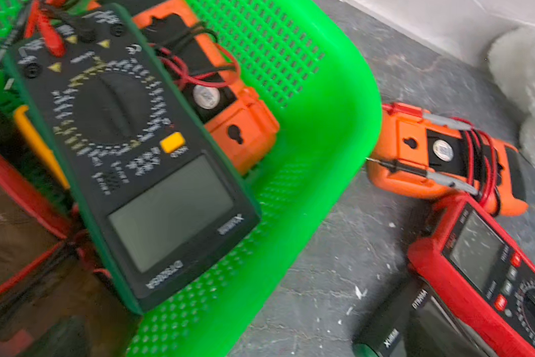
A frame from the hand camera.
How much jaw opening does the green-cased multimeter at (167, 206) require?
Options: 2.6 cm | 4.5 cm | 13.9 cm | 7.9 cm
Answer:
7.9 cm
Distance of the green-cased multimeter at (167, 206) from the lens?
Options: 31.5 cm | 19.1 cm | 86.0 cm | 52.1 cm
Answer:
19.1 cm
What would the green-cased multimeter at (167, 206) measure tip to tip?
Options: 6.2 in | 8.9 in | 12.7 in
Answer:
6.2 in
